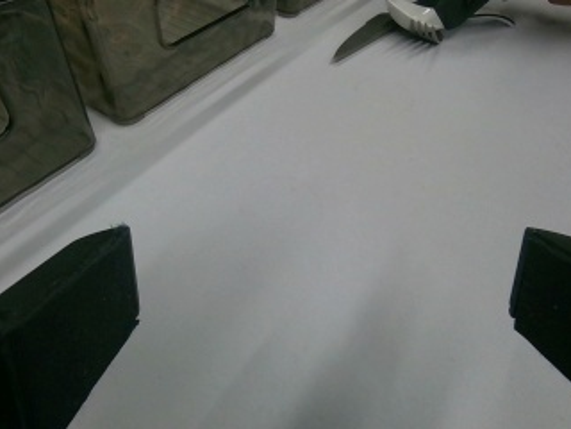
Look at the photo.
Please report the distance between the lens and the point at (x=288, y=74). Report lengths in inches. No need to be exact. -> That's 10 inches.
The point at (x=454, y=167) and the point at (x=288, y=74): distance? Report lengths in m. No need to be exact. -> 0.12 metres
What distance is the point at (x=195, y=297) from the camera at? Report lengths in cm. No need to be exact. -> 15 centimetres, roughly.
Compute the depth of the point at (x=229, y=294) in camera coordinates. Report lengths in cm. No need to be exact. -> That's 15 centimetres.
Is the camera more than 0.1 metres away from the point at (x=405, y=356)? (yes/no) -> Yes.
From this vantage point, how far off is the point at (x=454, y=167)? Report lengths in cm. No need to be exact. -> It's roughly 21 centimetres from the lens.
